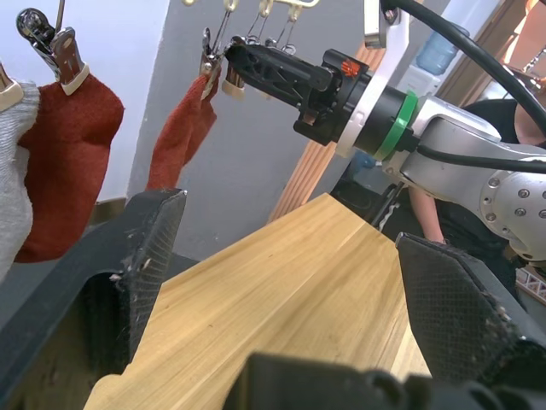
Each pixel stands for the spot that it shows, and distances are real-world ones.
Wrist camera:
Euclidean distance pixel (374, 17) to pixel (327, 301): 13.5 in
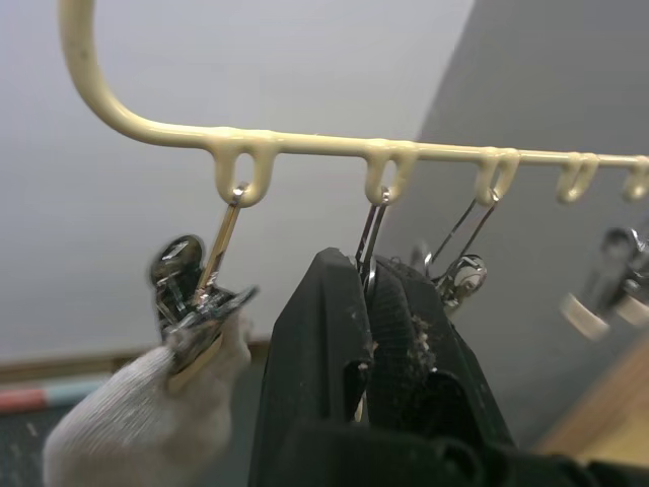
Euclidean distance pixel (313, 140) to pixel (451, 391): 2.6 in
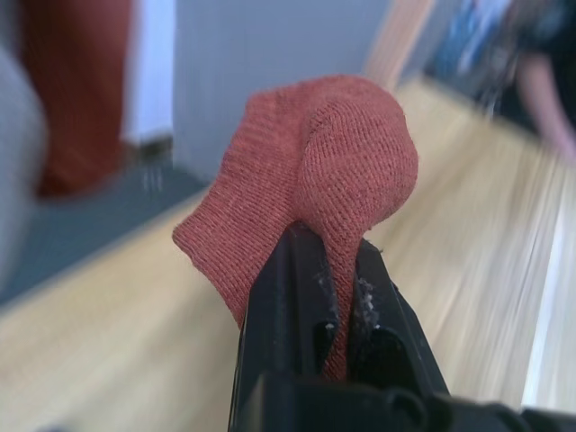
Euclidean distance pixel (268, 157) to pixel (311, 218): 1.3 in
